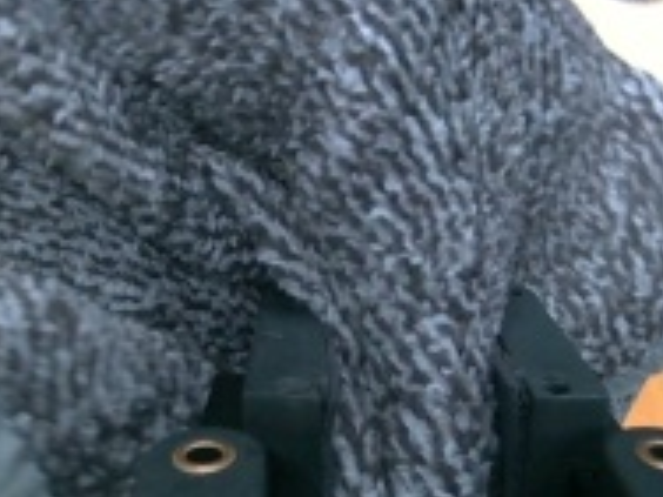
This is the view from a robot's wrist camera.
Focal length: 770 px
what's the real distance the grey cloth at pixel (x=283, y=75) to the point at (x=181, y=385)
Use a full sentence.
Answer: The segment joining the grey cloth at pixel (x=283, y=75) and the point at (x=181, y=385) has a length of 3.7 cm.
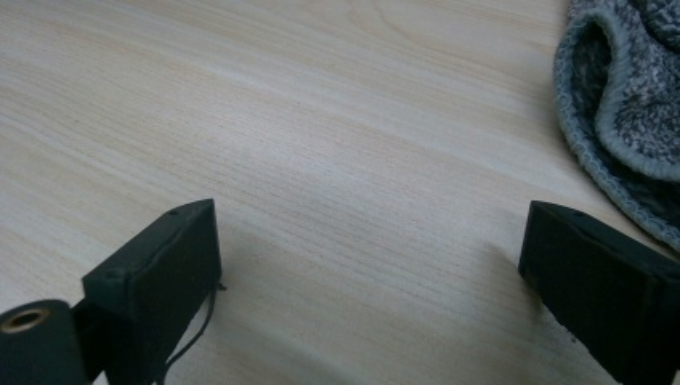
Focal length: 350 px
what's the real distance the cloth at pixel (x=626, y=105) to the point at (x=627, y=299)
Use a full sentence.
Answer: The segment joining the cloth at pixel (x=626, y=105) and the point at (x=627, y=299) has a length of 7.6 cm.
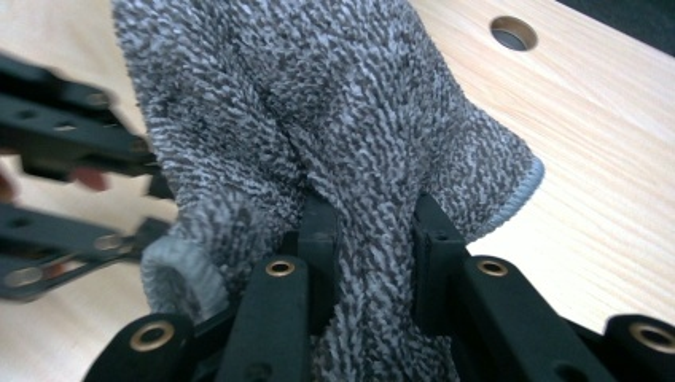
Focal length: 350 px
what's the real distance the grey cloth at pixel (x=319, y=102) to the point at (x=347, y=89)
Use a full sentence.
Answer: The segment joining the grey cloth at pixel (x=319, y=102) and the point at (x=347, y=89) has a length of 0.8 cm.
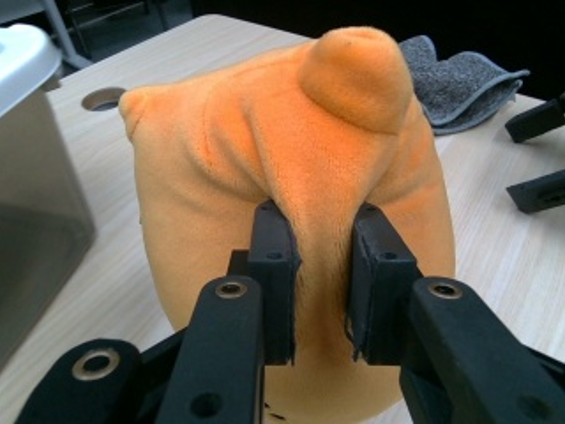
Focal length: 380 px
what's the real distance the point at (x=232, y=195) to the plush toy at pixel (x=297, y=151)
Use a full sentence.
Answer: The segment joining the point at (x=232, y=195) and the plush toy at pixel (x=297, y=151) has a length of 2.6 cm.
